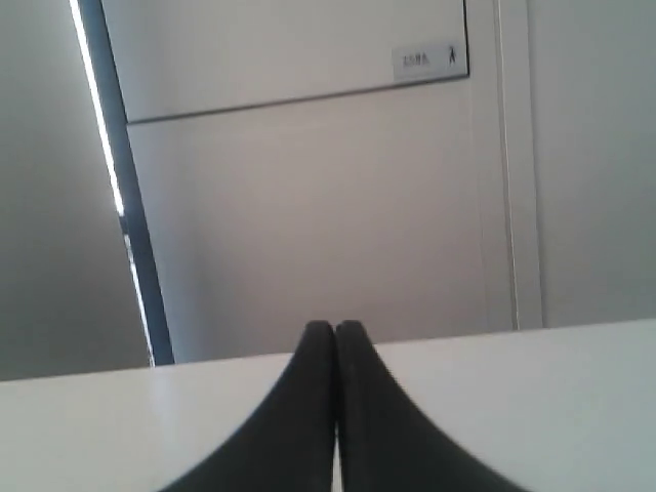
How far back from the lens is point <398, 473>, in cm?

~6.2 centimetres

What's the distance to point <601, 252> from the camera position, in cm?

~107.8 centimetres

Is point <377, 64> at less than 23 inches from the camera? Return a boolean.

false

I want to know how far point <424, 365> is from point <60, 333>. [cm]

~82.0 centimetres

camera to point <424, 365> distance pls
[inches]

~26.0 inches

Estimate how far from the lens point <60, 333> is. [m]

~1.090 metres

